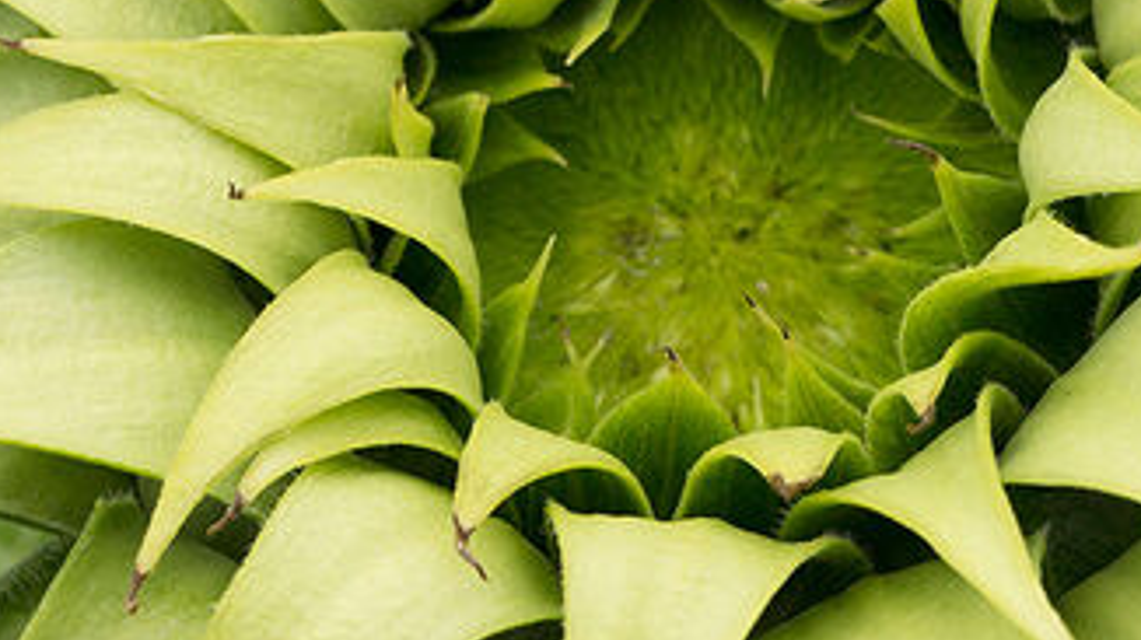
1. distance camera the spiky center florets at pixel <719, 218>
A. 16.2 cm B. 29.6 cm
B. 29.6 cm
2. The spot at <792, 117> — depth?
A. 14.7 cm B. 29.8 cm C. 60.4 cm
B. 29.8 cm
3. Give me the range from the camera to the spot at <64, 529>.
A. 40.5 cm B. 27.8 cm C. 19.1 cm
B. 27.8 cm
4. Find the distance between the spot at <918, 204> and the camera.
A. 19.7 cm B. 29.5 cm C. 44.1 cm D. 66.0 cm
B. 29.5 cm
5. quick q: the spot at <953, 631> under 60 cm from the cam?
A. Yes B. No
A. Yes
